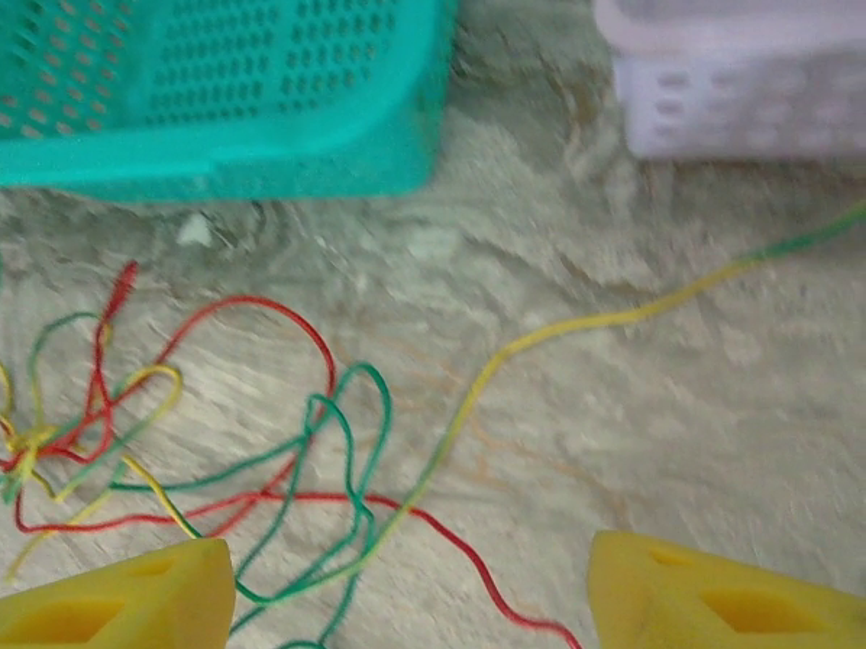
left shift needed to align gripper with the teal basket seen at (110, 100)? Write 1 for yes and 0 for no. 1
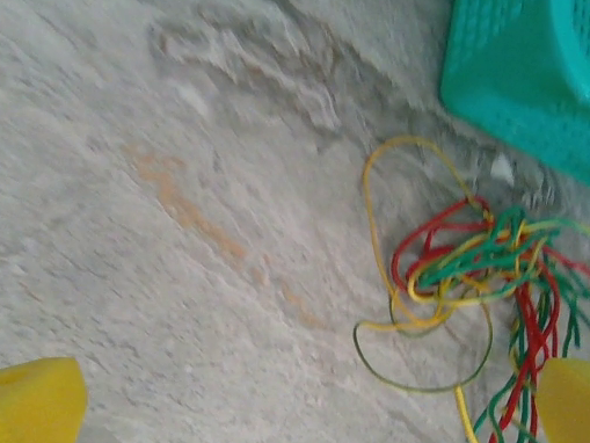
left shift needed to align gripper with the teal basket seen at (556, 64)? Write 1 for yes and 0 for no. 0
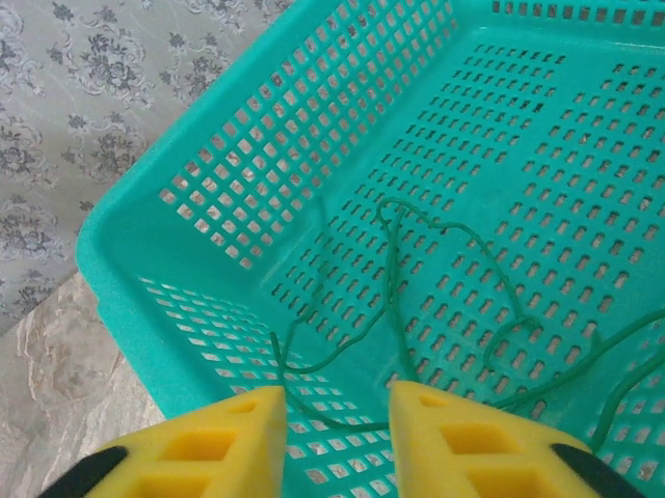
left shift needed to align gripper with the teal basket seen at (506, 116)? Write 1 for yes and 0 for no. 0
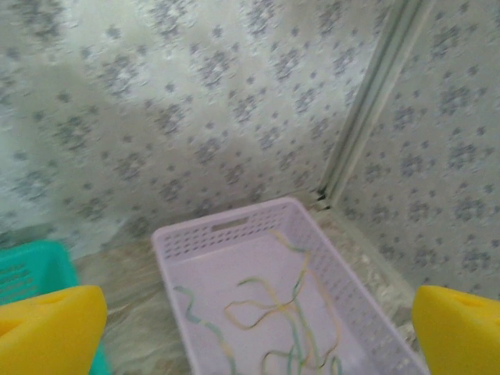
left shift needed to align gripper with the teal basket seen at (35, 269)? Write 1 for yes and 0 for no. 1
